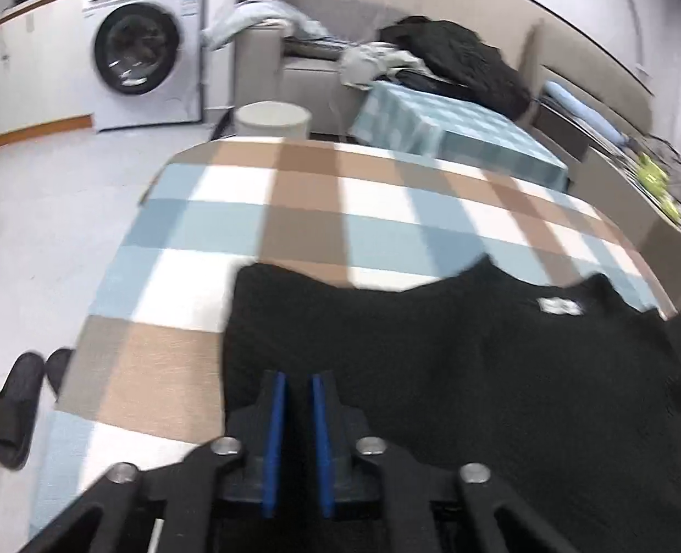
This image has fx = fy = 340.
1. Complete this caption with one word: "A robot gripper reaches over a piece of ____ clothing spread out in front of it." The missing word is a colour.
black
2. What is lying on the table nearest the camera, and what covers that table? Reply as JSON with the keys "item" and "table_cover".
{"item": "black garment", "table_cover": "checked tablecloth"}
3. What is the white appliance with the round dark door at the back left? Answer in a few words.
a washing machine
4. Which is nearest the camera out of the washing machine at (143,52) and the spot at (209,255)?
The spot at (209,255)
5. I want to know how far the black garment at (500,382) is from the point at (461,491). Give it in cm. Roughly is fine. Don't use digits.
Thirteen centimetres
